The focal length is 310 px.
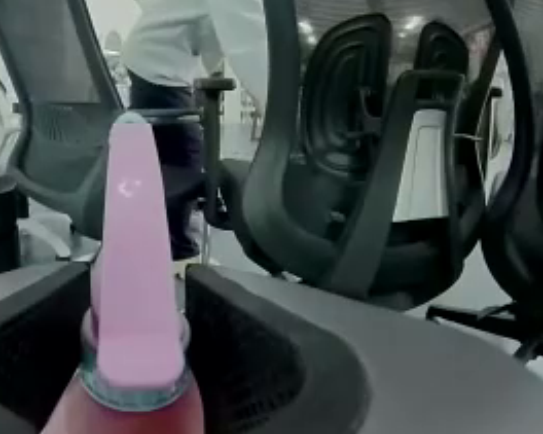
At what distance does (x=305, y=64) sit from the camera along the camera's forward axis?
44.1 centimetres

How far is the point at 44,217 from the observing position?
1102mm

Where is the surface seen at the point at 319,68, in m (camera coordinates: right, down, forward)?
(0.084, -0.212, 0.454)

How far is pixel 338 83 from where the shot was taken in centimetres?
47.4

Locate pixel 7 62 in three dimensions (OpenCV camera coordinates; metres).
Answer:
(-0.697, -0.394, 0.559)

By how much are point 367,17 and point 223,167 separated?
42.2 cm

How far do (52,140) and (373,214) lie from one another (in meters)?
0.758

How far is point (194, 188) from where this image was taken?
82.9cm

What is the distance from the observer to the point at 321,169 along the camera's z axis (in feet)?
1.766

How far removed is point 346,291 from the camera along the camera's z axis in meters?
0.495

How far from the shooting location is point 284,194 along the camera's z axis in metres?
0.502

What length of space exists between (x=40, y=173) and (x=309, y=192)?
0.682 metres

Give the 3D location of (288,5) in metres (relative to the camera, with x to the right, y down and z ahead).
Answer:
(0.044, -0.272, 0.370)

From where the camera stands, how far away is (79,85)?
0.514 meters

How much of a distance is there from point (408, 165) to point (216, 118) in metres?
0.399

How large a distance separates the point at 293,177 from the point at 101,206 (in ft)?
1.210

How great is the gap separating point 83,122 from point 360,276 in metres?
0.608

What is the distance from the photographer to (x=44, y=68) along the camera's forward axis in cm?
53.0
